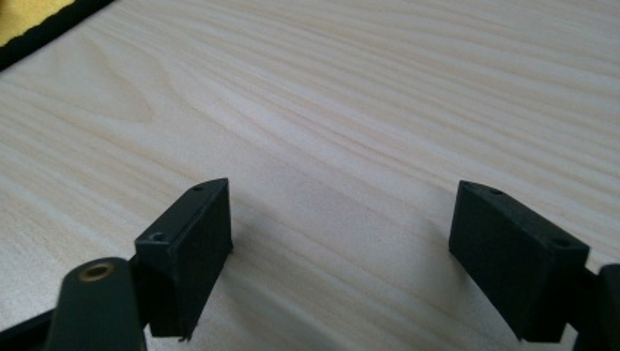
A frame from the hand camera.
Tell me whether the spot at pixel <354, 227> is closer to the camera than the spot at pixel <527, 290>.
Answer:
no
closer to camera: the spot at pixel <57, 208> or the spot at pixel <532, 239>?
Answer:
spot at pixel <532, 239>
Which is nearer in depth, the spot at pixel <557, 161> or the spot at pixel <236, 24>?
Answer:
spot at pixel <557, 161>
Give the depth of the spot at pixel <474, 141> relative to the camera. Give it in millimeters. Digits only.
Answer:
124
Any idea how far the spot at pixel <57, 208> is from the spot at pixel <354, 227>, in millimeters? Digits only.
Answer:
103
